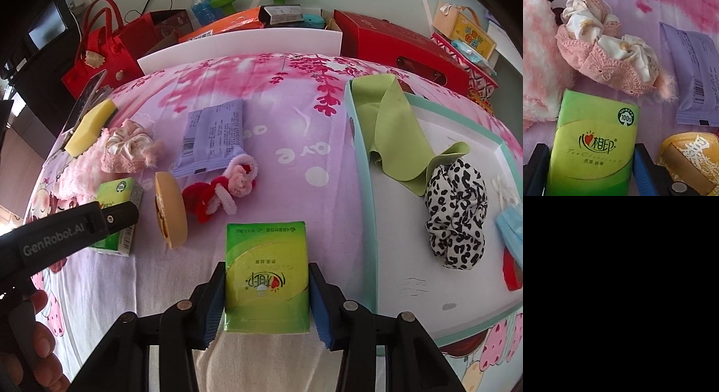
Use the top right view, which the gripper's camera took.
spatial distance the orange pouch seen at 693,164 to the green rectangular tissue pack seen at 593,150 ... 2.6 inches
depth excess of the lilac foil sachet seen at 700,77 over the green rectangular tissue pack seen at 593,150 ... 2.0 inches
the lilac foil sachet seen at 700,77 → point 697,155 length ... 2.5 inches
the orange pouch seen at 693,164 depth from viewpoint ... 4.8 inches
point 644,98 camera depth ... 6.2 inches
